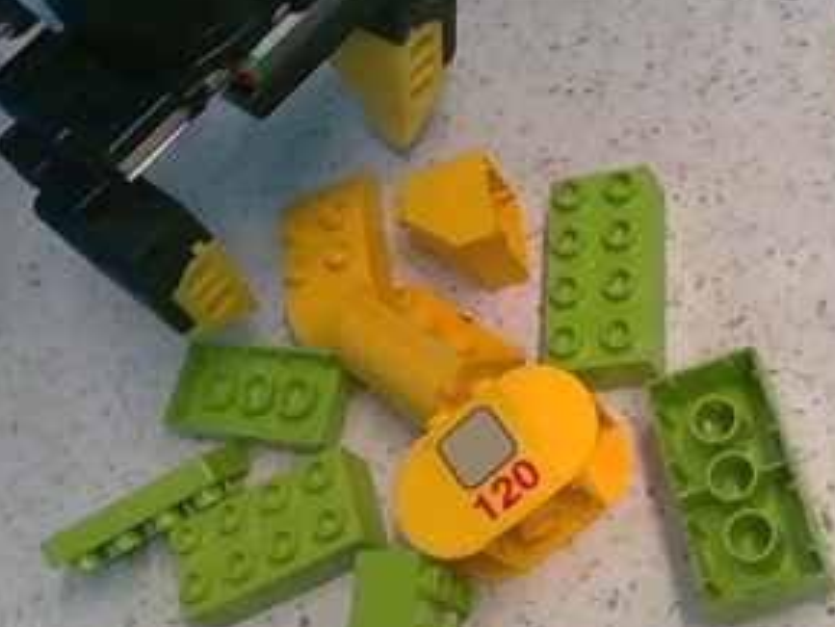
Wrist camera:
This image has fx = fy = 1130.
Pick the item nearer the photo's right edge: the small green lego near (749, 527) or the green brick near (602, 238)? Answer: The small green lego
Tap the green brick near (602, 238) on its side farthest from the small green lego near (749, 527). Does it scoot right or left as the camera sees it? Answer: Right
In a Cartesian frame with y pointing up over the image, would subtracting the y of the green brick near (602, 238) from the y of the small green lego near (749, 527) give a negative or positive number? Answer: Negative
